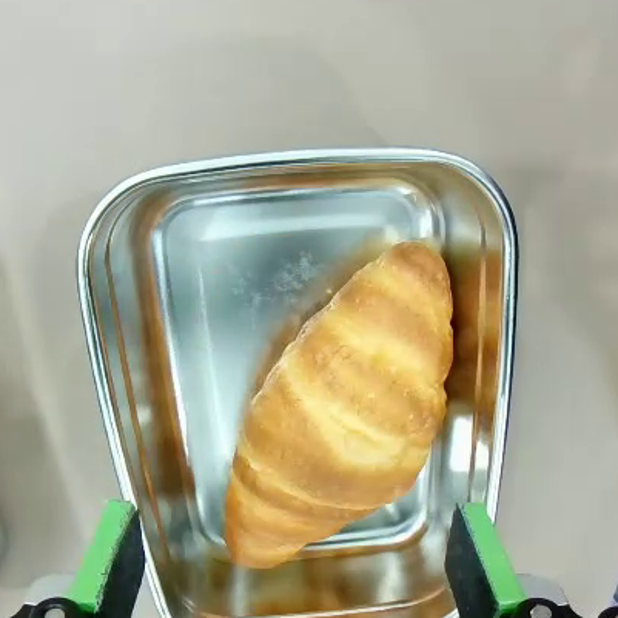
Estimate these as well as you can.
(1) Looking at the bread, how wide is it? In millimeters, please.
Solution: 63 mm
(2) What distance is the bread from the camera at? In millimeters, please.
Solution: 180 mm
